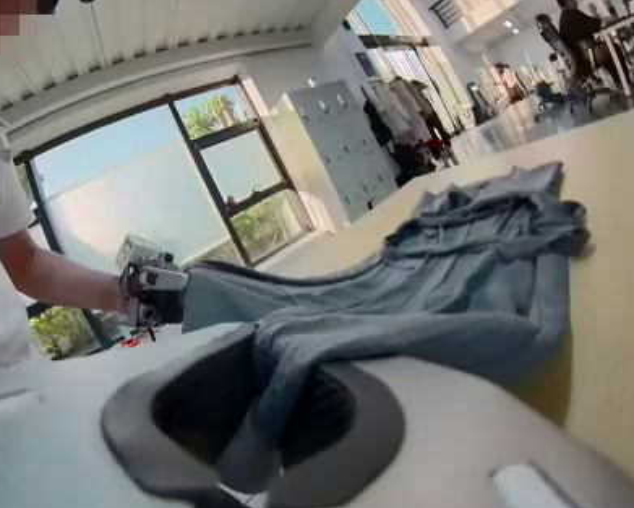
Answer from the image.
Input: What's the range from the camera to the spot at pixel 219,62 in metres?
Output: 2.06
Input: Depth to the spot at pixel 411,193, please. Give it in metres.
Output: 1.00
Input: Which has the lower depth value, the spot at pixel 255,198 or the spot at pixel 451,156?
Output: spot at pixel 255,198
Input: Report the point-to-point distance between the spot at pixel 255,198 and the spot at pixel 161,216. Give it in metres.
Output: 1.06
